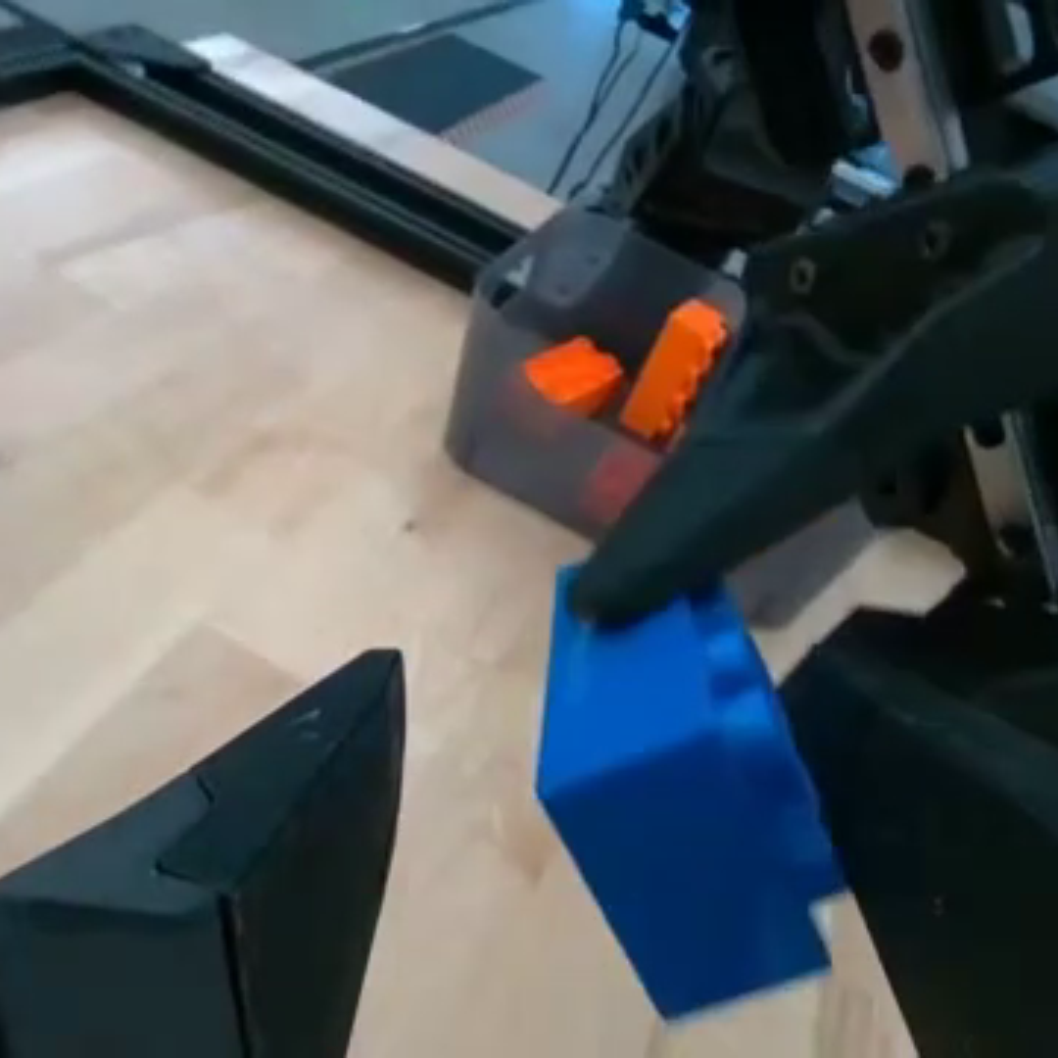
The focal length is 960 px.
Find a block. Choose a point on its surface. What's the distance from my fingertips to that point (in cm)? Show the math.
Where the fingertips would meet: at (599, 705), depth ≈ 11.0 cm
Block: at (680, 794), depth ≈ 9.7 cm
Ahead = object depth − fingertip depth = 9.7 − 11.0 = -1.3 cm
Right of the fingertips ≈ 0.7 cm
Down from the fingertips ≈ 0.7 cm
Distance = √(ahead² + right² + down²) = √((-1.3)² + 0.7² + 0.7²) = 1.6 cm
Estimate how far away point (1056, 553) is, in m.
0.159
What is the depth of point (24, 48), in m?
0.536
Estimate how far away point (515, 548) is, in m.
0.400
